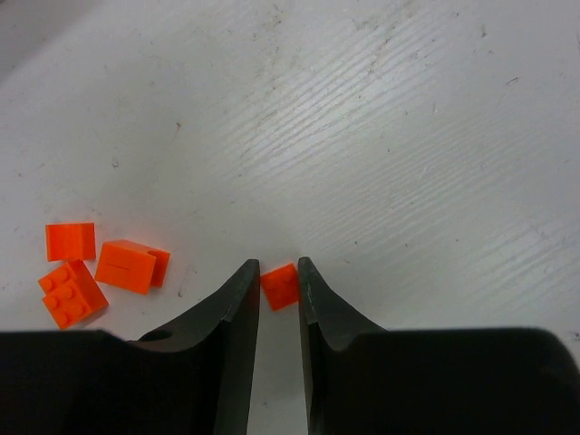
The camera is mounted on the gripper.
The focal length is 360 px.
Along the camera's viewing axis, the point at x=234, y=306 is four inches out.
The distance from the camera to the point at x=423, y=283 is six inches.
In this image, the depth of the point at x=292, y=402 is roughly six inches.
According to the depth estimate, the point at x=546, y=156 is six inches from the camera.
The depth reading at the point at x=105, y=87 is six inches.
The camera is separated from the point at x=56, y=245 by six inches.
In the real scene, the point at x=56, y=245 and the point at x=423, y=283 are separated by six inches, point to point.
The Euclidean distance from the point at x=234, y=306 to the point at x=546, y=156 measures six inches.
